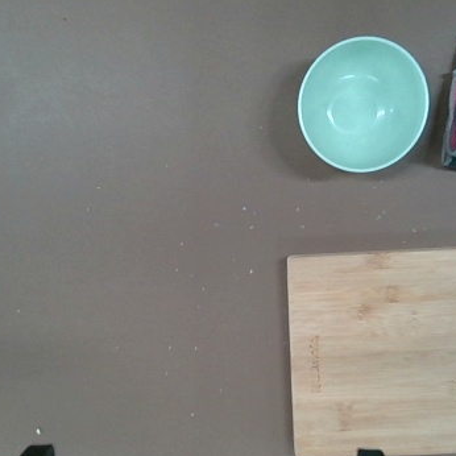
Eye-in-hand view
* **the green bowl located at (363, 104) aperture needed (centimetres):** 11.8
